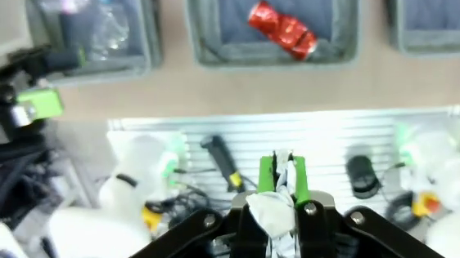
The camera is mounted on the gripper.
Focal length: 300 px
At its longest, the crushed red can measures roughly 0.13 m.
